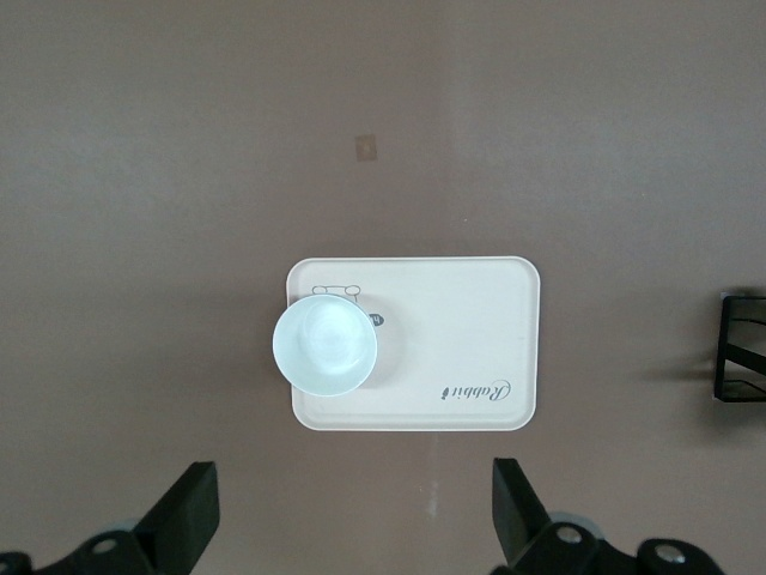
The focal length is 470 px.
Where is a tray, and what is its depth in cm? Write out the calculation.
Location: (453, 318)
Edge pixels: (412, 258), (412, 430)
Size in pixels = 430 − 258 = 172 px
Actual size ≈ 22.1 cm
Distance from the camera = focal length × actual size / size in pixels = 470 × 22.1 / 172 = 60.4 cm
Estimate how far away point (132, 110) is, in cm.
54.9
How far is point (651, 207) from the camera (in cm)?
54.3
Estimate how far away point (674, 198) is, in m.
0.541
